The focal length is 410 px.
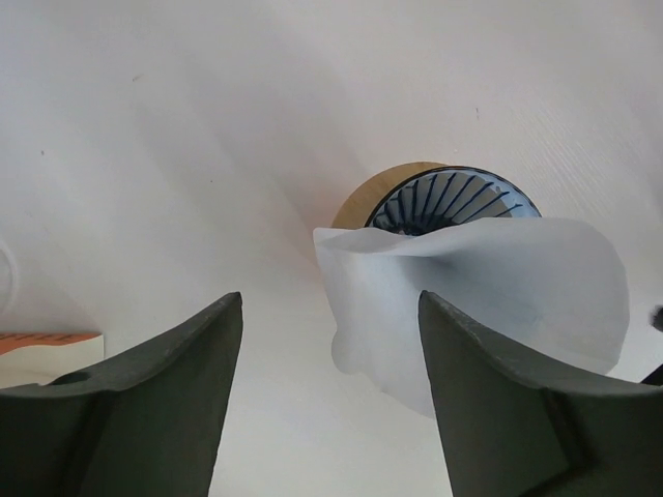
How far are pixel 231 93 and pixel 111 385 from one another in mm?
343

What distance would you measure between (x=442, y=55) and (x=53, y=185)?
0.372 m

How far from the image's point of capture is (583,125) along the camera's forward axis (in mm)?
385

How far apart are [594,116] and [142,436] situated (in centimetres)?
45.4

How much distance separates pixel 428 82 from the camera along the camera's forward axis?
1.229ft

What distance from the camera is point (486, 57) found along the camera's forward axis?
1.241 ft

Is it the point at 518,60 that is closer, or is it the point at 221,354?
the point at 221,354

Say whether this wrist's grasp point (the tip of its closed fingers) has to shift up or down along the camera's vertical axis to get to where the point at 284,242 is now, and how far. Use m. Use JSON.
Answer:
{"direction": "up", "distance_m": 0.026}

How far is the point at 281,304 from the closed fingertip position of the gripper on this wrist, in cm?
22.5

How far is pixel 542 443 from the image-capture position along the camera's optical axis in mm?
63

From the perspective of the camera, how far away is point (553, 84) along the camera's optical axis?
15.07 inches

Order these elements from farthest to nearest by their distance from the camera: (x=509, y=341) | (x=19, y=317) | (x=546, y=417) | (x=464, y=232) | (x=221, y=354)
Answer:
(x=19, y=317), (x=464, y=232), (x=221, y=354), (x=509, y=341), (x=546, y=417)

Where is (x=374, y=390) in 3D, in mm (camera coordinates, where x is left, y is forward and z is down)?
(-36, 373, 129)

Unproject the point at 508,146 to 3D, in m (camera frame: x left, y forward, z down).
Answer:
(-0.163, 0.380, -0.099)

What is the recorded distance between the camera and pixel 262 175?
36.5cm

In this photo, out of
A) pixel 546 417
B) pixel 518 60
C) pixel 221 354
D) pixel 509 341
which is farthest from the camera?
pixel 518 60

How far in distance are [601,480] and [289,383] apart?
1.101 feet

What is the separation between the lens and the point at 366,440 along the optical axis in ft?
1.225

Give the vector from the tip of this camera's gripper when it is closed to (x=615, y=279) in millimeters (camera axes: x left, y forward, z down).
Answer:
(-114, 11, -7)

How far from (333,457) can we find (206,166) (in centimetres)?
29.0

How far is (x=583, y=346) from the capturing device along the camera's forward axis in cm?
16.4

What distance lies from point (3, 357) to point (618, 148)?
57.9 cm

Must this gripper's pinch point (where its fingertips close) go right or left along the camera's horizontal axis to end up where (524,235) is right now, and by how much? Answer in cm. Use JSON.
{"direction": "right", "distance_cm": 8.1}

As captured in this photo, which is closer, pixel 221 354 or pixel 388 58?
pixel 221 354

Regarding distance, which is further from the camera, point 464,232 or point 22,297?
point 22,297

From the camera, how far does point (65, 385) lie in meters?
0.066

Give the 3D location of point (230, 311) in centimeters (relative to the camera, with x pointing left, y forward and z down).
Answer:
(3.4, 13.3, 2.0)
